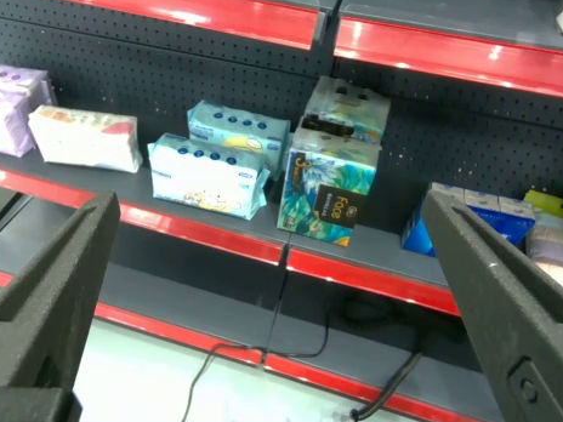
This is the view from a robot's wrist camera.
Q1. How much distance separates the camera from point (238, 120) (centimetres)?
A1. Close to 78.7 cm.

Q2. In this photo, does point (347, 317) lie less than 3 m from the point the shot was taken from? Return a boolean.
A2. True

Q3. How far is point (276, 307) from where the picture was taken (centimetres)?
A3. It's roughly 103.7 cm from the lens.

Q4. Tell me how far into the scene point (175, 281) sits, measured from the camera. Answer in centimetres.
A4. Maybe 104.2 cm.

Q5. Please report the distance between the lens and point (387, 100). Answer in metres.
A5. Depth: 0.712 m.

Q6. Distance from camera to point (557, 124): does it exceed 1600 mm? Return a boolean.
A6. False

